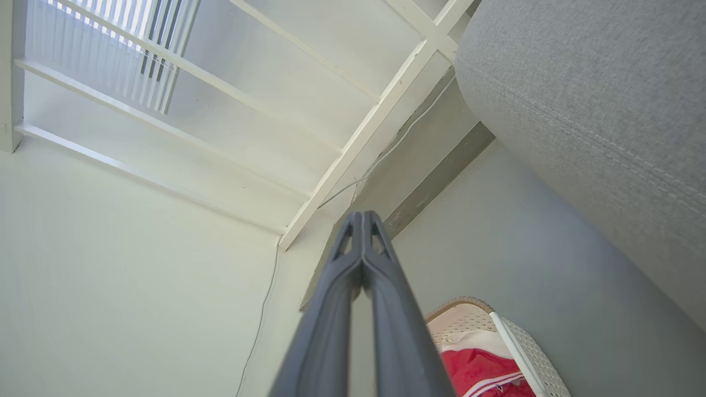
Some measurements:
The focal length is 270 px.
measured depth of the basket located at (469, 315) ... 43.2 cm.
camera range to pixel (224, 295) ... 91.5 cm.
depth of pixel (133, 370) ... 77.5 cm.
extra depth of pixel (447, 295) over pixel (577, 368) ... 24.4 cm.
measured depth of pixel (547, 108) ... 21.4 cm.
